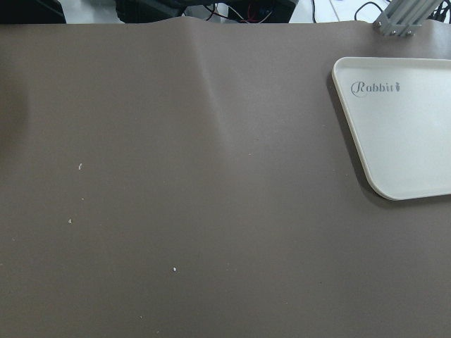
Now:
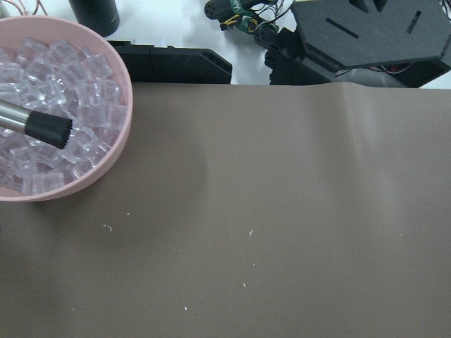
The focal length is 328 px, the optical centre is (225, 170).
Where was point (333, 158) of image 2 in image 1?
[176, 89]
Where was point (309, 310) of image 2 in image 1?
[148, 240]
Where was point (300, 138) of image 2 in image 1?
[139, 71]
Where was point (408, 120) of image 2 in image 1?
[254, 52]
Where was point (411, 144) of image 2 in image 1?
[258, 72]
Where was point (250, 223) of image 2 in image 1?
[79, 157]
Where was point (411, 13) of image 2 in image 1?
out of view
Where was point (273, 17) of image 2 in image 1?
out of view
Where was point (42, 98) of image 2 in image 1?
out of view
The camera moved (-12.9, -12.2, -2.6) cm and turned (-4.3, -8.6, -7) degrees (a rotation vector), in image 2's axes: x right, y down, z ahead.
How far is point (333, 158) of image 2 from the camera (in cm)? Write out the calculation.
Match in image 1: (176, 89)
Lens distortion: small
Corrected for the turn = (176, 89) rotated by (4.3, 8.6, 7) degrees = (237, 61)
Parallax in y = 61 - 158 = -97 px
Pixels from centre = 61 - 170 = -109 px
Depth = (focal length * move down - pixels from centre * move ahead) / parallax = (328 * (-12.2) - (-109) * (-2.6)) / (-97) = (-4001.6 - 283.4) / (-97) = -4285 / (-97) = 44.2 cm
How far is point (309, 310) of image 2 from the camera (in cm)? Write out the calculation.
Match in image 1: (148, 240)
Lens distortion: small
Corrected for the turn = (148, 240) rotated by (4.3, 8.6, 7) degrees = (193, 207)
Parallax in x = 193 - 309 = -116 px
Pixels from centre = 193 - 225 = -32 px
Depth = (focal length * move right - pixels from centre * move ahead) / parallax = (328 * (-12.9) - (-32) * (-2.6)) / (-116) = (-4231.2 - 83.2) / (-116) = -4314.4 / (-116) = 37.2 cm
